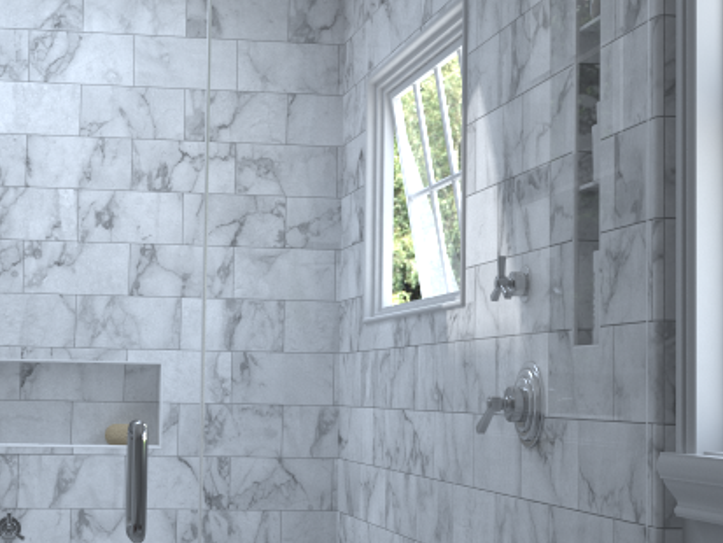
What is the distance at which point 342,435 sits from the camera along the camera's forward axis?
22.0 feet

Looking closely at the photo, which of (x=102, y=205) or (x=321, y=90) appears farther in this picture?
(x=321, y=90)

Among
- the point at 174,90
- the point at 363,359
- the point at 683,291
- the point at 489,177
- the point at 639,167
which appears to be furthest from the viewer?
the point at 174,90

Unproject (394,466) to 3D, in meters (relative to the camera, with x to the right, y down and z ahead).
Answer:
(0.13, 0.77, 6.16)

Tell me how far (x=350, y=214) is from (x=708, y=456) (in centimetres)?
488

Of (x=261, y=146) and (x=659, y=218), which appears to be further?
(x=261, y=146)

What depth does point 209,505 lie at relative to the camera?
21.0 feet

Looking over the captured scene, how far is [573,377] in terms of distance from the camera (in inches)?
217

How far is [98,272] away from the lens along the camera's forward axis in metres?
6.69

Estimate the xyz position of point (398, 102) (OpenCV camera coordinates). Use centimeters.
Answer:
(17, -78, 721)

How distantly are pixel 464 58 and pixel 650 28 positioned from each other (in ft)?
13.4

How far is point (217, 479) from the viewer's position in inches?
254

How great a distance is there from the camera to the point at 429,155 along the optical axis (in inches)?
273

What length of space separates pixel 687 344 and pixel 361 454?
13.6 ft

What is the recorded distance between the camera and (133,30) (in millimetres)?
7317

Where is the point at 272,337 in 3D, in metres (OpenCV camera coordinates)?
(-0.39, 0.29, 6.84)

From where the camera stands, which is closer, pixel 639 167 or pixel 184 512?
pixel 639 167

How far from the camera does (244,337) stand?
6.79 meters

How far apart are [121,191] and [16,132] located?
548 millimetres

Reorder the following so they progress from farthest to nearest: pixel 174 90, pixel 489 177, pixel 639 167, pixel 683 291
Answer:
pixel 174 90
pixel 489 177
pixel 639 167
pixel 683 291

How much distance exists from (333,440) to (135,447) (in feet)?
14.8

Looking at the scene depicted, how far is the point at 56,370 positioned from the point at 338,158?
5.70 feet

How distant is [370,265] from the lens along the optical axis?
22.4ft
